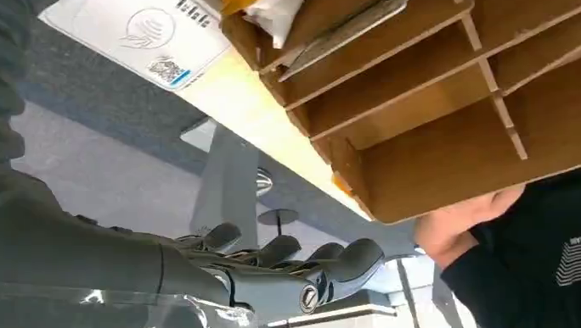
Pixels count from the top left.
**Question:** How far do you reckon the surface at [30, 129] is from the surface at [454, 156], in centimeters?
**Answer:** 171.0 cm

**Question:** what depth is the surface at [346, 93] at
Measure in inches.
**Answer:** 8.6 in

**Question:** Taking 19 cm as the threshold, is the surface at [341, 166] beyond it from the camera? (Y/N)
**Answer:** Y

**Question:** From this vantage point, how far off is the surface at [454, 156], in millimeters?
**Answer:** 242 mm

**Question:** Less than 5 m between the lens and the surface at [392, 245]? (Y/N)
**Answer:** Y

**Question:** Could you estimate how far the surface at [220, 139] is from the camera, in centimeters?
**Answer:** 149.5 cm

